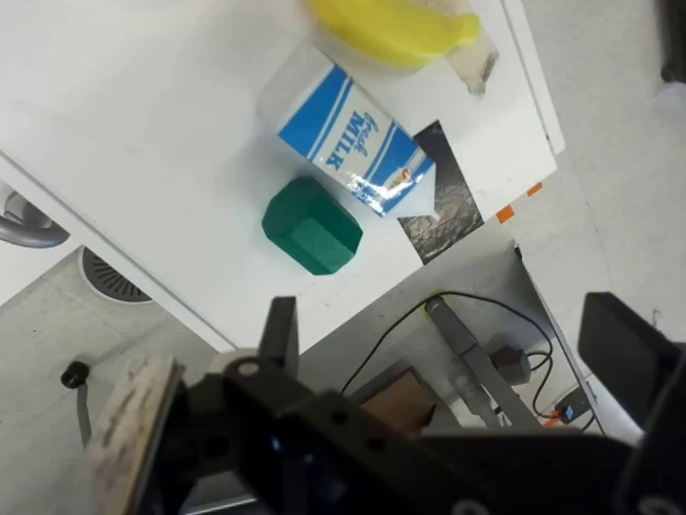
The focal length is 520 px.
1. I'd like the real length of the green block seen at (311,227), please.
0.054 m
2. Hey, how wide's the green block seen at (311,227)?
0.039 m
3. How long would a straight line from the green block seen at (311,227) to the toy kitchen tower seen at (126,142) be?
0.096 m
